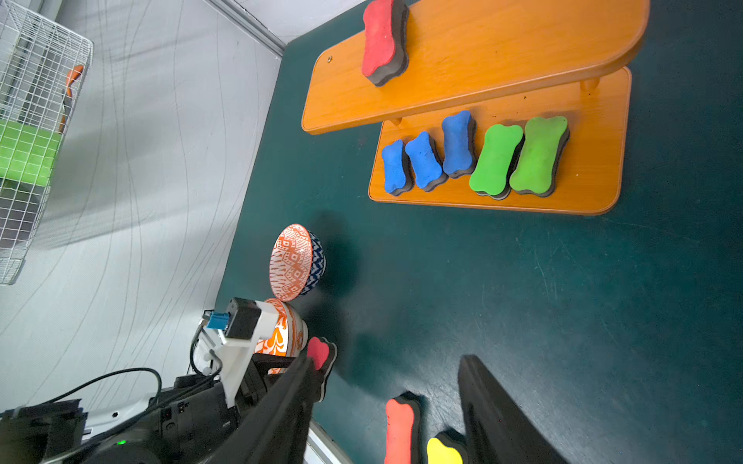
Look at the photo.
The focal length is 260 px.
The camera sees the green eraser at (548,134) at a depth of 25.2 centimeters.
Physically, the green eraser at (548,134) is about 7.2 centimeters in length.
The blue eraser at (422,147) appears at a camera distance of 33.8 centimeters.
